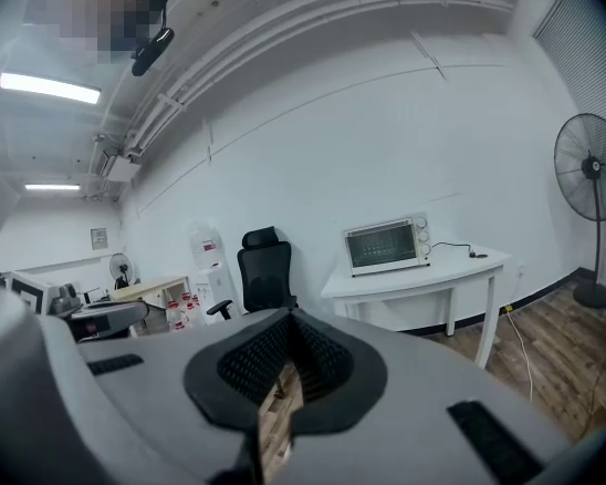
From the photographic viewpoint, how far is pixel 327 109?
3.630 ft

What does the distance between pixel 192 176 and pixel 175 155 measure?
0.664 metres

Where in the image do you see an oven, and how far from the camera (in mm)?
(385,245), 750 mm

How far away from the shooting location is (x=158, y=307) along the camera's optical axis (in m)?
2.650

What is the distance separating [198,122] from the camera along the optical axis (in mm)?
1603

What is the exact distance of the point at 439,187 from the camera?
0.943m

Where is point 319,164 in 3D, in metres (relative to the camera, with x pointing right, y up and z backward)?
(0.130, 0.607, -1.212)

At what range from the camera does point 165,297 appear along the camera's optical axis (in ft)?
8.002

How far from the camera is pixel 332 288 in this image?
78.1 cm

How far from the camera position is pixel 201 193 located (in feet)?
5.594

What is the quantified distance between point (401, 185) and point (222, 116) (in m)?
1.958

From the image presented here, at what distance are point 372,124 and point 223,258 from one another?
1866mm

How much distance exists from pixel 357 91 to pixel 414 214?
1126 millimetres

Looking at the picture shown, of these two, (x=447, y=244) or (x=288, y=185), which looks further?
(x=288, y=185)

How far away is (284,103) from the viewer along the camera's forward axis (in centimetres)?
121.1

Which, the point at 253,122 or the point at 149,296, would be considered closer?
the point at 253,122

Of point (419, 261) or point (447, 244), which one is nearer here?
point (419, 261)

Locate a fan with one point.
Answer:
(601, 167)

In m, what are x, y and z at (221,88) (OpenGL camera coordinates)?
(-0.987, 1.889, -1.410)
